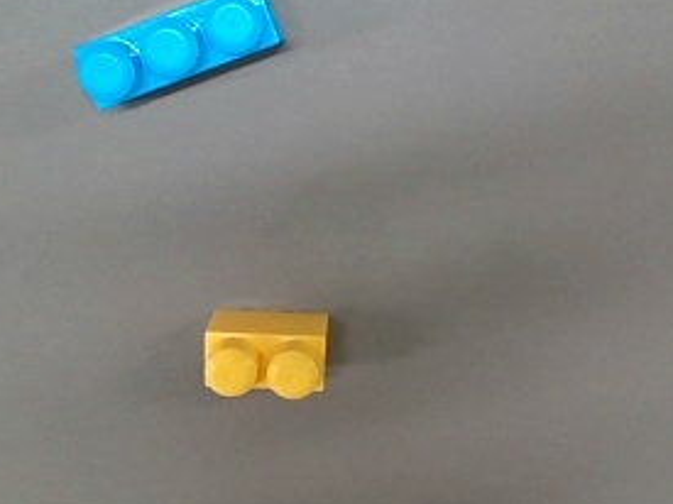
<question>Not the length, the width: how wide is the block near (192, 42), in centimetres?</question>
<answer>3.2 centimetres.</answer>
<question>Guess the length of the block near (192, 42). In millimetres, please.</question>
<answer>93 millimetres.</answer>
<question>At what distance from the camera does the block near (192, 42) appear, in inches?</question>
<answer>17.2 inches.</answer>
